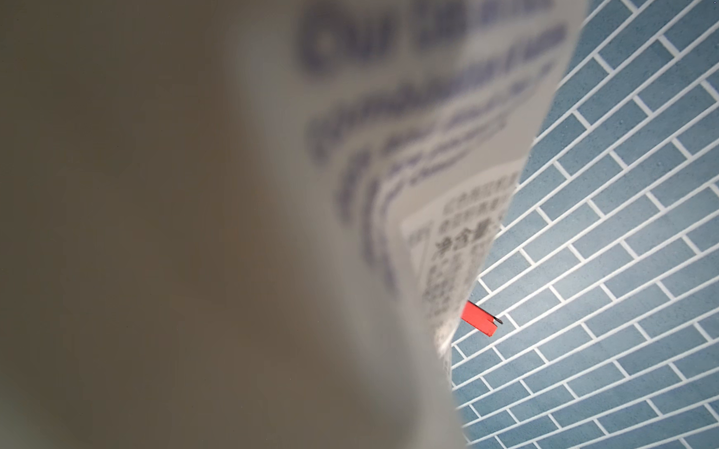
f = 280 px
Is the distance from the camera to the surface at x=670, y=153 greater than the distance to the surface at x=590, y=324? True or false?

False

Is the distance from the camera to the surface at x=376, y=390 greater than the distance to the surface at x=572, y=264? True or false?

False

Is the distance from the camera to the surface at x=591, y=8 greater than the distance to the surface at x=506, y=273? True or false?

False

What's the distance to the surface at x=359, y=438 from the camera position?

Roughly 6.6 centimeters

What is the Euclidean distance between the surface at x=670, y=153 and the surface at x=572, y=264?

Roughly 21.4 centimeters

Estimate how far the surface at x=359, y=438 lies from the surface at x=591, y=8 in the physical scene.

Roughly 63.9 centimeters

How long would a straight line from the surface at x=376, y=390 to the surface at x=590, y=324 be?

Roughly 65.8 centimeters

